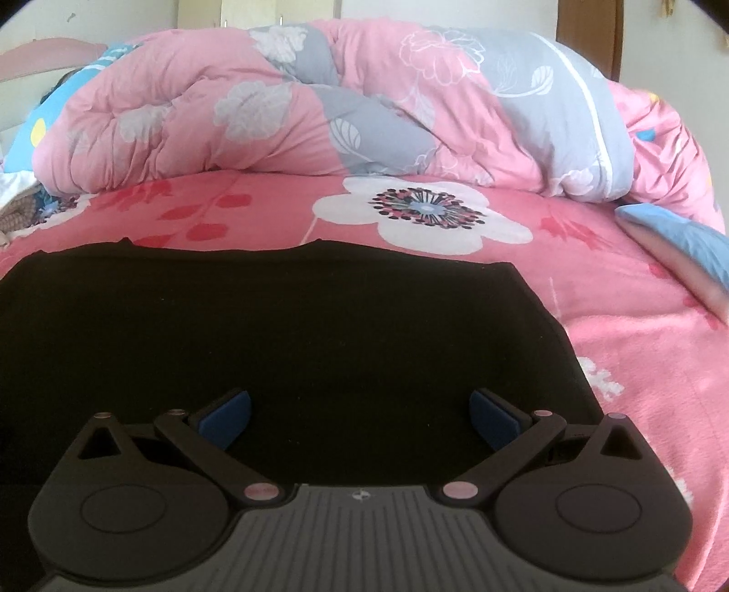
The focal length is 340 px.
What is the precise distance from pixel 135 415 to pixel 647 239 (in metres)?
0.588

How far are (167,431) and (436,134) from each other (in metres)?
0.476

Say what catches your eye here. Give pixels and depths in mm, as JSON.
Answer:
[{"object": "flat black cloth garment", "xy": [292, 337], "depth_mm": 170}, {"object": "bunched pink-and-grey quilt", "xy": [365, 105], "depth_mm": 393}, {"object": "pink flowered bedsheet", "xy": [638, 346], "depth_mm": 182}]

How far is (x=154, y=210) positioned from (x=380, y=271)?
1.028 ft

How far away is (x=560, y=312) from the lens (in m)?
0.214

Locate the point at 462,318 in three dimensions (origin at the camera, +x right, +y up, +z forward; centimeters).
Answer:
(5.8, -0.3, 18.9)

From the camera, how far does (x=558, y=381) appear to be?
149 mm

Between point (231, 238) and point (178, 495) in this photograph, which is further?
point (231, 238)

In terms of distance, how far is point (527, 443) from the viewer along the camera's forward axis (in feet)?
0.236

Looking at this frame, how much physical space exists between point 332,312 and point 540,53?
47.9cm

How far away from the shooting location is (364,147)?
411 millimetres

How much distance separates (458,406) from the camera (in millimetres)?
138

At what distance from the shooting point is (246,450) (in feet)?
0.371

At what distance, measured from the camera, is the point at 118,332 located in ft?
0.534

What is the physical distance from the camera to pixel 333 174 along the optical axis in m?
0.445

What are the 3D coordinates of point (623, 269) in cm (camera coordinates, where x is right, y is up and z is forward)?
(30.2, 4.9, 30.4)

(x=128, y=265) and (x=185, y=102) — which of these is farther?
(x=185, y=102)
